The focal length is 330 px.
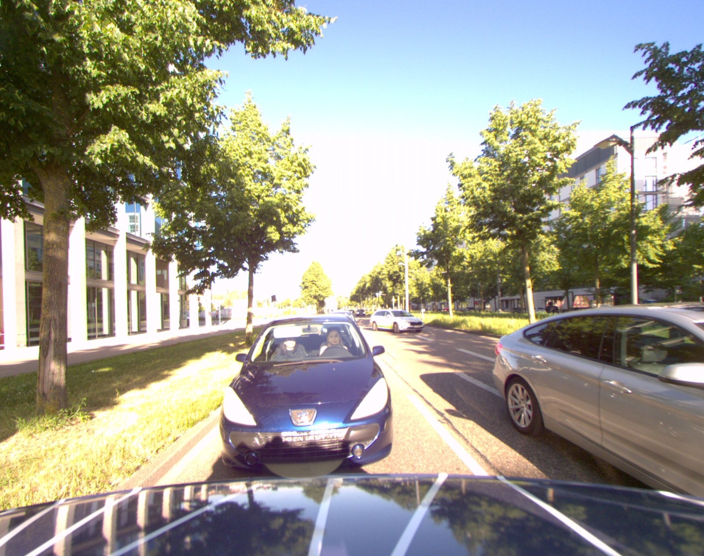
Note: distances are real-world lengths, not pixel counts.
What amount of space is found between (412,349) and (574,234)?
2168cm

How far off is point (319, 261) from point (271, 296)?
25408 millimetres

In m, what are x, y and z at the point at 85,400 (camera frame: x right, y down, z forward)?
(-5.24, 2.38, 5.86)

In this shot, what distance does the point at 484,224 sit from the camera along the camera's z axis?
1614 cm

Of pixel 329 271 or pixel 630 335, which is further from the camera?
pixel 329 271

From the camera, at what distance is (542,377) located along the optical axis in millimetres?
3389

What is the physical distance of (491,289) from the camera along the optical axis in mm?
63624

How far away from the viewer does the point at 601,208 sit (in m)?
24.8

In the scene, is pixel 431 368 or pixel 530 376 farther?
pixel 431 368

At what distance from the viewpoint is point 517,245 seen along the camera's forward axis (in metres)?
14.7

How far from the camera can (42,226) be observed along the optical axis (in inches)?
161

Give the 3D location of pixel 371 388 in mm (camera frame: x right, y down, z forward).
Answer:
(196, 1166, 3347)

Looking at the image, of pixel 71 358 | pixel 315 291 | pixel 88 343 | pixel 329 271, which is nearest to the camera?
pixel 71 358

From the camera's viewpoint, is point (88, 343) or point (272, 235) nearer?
point (272, 235)

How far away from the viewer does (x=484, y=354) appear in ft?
36.1

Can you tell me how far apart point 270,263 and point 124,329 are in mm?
13585

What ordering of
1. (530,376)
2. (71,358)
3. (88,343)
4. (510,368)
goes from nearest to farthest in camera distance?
1. (530,376)
2. (510,368)
3. (71,358)
4. (88,343)

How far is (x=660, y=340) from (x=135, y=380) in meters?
9.33

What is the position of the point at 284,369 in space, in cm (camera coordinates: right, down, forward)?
(-98, 132, 452)

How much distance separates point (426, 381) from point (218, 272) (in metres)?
12.1

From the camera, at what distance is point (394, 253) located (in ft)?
146

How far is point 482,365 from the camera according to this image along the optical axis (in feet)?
29.2

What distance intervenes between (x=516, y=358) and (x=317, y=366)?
259cm
